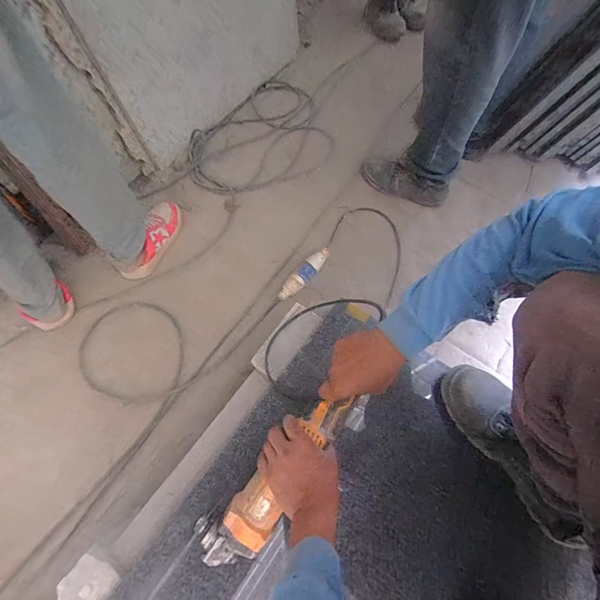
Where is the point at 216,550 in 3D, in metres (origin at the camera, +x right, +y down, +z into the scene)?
(-0.118, 0.352, 0.445)

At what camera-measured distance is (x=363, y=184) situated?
1.033 m

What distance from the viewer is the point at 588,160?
1099 mm

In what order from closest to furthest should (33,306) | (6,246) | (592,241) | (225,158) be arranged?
1. (592,241)
2. (6,246)
3. (33,306)
4. (225,158)

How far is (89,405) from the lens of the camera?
76.6 centimetres

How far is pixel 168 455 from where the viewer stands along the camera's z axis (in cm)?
72.1

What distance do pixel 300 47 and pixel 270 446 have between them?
5.524 feet

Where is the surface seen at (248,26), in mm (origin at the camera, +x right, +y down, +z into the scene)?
(-185, -989, 1143)

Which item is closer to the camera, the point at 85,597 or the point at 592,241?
the point at 592,241

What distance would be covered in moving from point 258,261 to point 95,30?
26.87 inches

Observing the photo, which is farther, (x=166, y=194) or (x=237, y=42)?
(x=237, y=42)

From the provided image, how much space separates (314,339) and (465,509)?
1.256 feet

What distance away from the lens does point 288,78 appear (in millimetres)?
1520

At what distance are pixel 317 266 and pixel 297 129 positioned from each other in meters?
0.662

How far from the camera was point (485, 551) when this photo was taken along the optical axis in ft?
1.610

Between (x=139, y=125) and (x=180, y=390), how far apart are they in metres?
0.806

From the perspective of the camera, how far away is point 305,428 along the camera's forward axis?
45.7 cm

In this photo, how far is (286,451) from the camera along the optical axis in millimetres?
422

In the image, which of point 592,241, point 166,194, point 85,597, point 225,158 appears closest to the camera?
point 592,241

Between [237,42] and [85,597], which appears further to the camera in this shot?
[237,42]

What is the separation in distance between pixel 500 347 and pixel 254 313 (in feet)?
2.216

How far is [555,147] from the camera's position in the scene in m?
1.103

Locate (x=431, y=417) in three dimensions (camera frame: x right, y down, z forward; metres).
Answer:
(0.245, 0.219, 0.590)
